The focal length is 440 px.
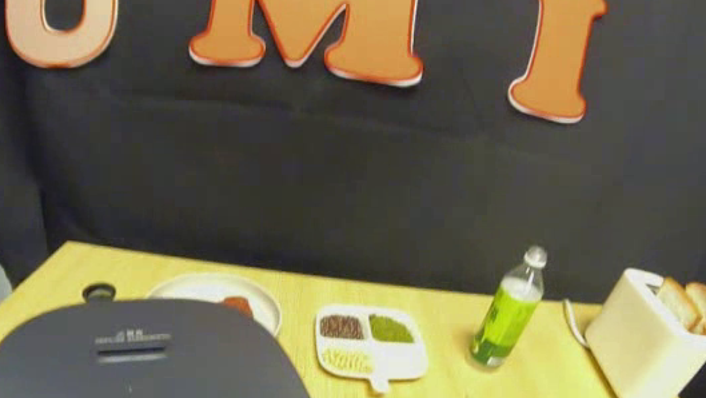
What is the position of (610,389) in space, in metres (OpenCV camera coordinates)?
(0.445, 0.322, 0.542)

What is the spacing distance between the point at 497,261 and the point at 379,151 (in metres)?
0.325

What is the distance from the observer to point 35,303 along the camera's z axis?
1.679 feet

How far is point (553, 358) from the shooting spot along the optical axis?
60.9cm

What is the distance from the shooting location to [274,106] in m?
0.644

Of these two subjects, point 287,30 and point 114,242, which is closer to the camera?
point 287,30

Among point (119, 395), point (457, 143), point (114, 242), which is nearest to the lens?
point (119, 395)

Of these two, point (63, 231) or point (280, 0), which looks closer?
point (280, 0)

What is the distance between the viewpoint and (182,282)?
0.647 meters

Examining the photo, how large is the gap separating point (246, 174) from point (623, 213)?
70.4cm

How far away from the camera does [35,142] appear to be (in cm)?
69.5

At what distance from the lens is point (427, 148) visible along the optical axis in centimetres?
66.1

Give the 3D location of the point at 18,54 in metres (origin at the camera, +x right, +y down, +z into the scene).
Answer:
(-0.632, -0.360, 0.610)

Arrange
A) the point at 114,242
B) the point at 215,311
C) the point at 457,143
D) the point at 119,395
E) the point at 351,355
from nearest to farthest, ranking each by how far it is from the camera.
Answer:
1. the point at 119,395
2. the point at 215,311
3. the point at 351,355
4. the point at 457,143
5. the point at 114,242

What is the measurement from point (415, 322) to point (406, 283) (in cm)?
12.2

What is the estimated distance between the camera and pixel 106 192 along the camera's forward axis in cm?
71.6

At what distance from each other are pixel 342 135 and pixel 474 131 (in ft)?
0.688

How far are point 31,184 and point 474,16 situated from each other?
1.012 m

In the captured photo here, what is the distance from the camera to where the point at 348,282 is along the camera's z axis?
29.78 inches

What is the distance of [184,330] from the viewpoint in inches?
11.15

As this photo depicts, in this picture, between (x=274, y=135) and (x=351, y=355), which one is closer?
(x=351, y=355)

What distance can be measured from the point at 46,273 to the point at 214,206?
342 mm

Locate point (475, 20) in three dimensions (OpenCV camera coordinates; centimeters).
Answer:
(20.0, -30.9, 58.7)
